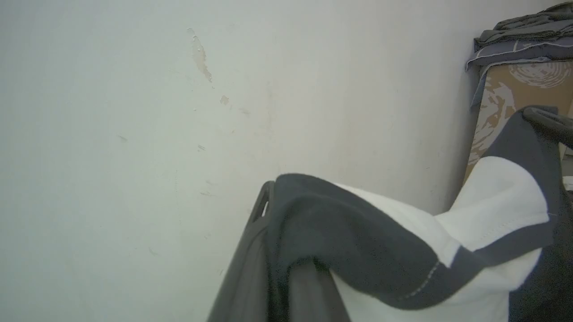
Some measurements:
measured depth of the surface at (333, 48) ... 50.3 cm
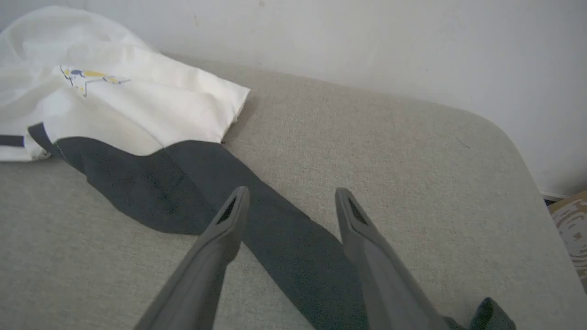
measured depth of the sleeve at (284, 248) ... 16.8 cm
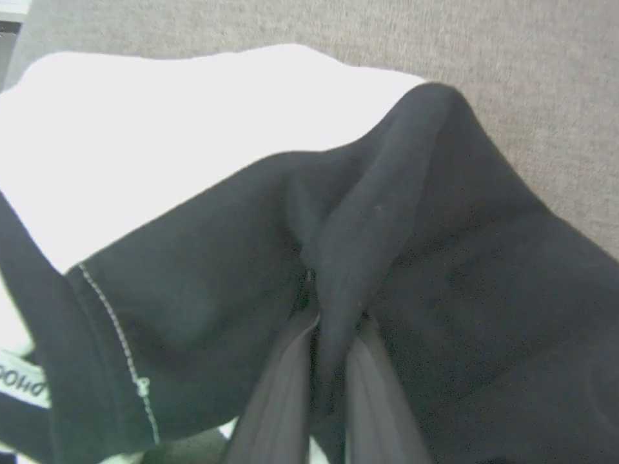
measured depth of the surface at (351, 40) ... 17.3 cm
